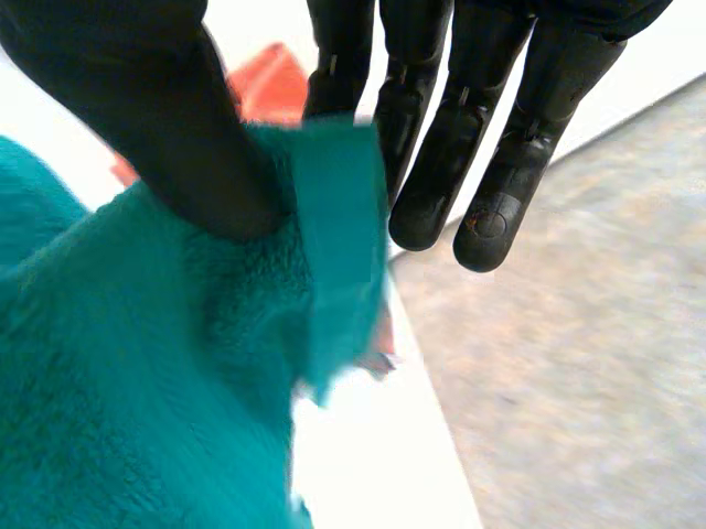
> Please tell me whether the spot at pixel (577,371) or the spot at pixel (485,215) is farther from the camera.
the spot at pixel (577,371)
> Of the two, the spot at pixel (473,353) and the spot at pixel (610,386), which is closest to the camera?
the spot at pixel (610,386)
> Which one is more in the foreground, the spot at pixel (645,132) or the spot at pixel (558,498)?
the spot at pixel (558,498)
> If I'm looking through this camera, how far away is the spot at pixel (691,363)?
~0.51 meters
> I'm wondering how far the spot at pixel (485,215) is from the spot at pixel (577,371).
~0.55 meters
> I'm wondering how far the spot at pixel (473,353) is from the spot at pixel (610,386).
~0.19 meters
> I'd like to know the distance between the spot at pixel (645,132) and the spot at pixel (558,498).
~0.60 meters
